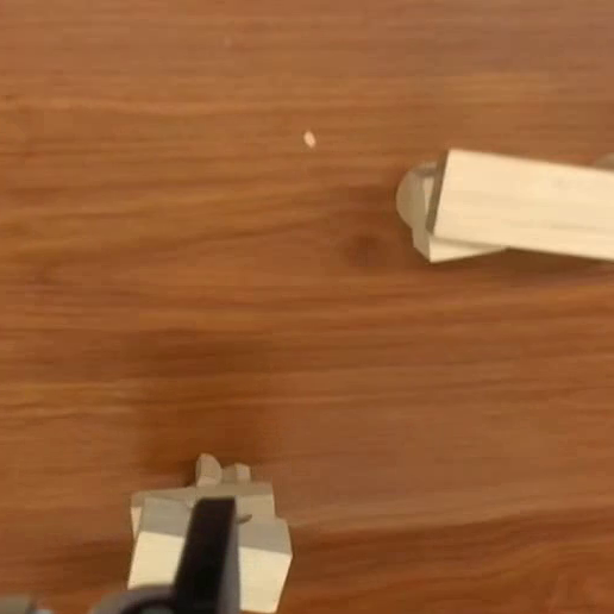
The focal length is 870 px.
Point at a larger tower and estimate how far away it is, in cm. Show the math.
Pixel: (566, 210)
Edges: (560, 254), (562, 164)
Size in pixels = √((562 - 560)² + (254 - 164)²) = 90 px
Real size ≈ 3.0 cm
Distance = focal length × real size / size in pixels = 870 × 3.0 / 90 = 29.0 cm
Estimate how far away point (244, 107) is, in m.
0.344
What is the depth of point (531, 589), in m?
0.446
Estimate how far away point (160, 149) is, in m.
0.347
